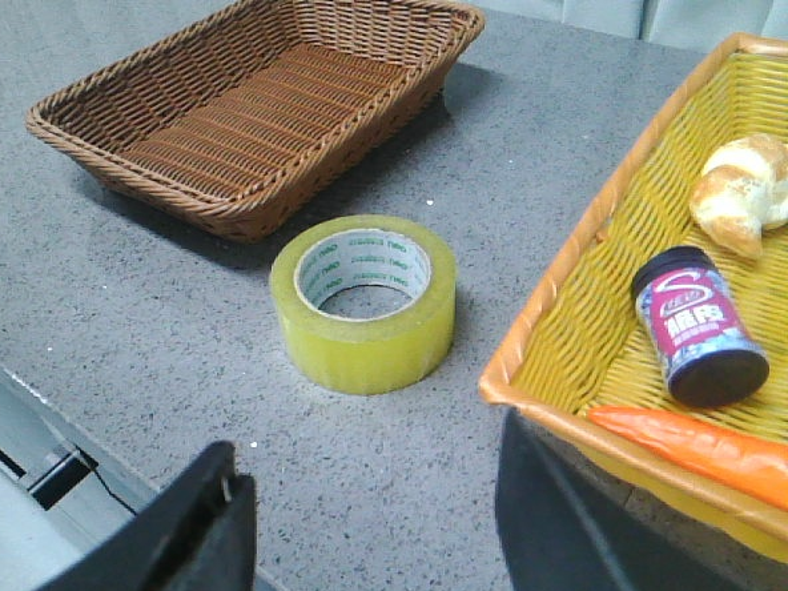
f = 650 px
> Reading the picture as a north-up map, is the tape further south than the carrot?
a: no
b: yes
a
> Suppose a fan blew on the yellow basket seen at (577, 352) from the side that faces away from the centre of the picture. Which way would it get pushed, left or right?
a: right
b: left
b
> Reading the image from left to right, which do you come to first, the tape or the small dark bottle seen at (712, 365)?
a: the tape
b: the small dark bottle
a
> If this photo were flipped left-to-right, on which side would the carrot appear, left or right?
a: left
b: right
a
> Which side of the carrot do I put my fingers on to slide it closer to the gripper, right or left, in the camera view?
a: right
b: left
a
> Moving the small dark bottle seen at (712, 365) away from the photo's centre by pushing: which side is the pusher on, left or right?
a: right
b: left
b
